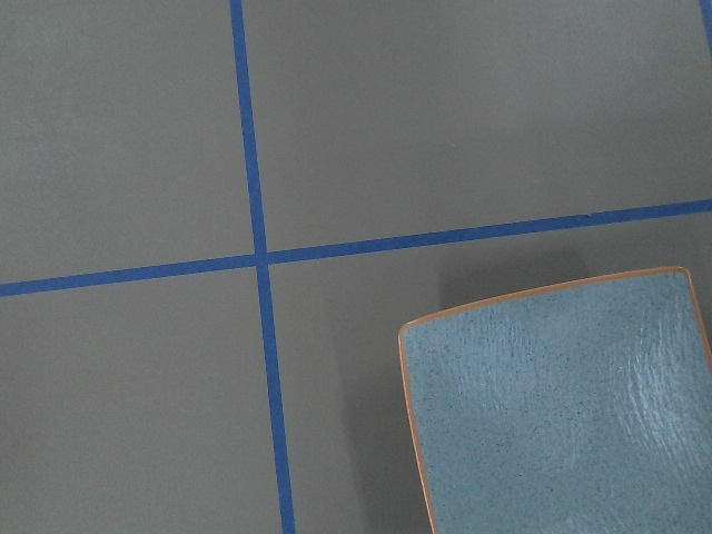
Operator: Report the depth value at the spot at <611, 236>.
A) 24 cm
B) 42 cm
Robot: B
Operator: How far is it from the spot at <614, 235> over to the spot at <272, 324>?
A) 50 cm
B) 29 cm
Robot: B
Operator: Could you estimate how far the spot at <205, 266> is from the camera?
A) 84 cm
B) 30 cm
C) 59 cm
D) 42 cm
Robot: D
Operator: Estimate the camera's range to the spot at <150, 426>.
A) 41 cm
B) 73 cm
C) 230 cm
D) 129 cm
Robot: A
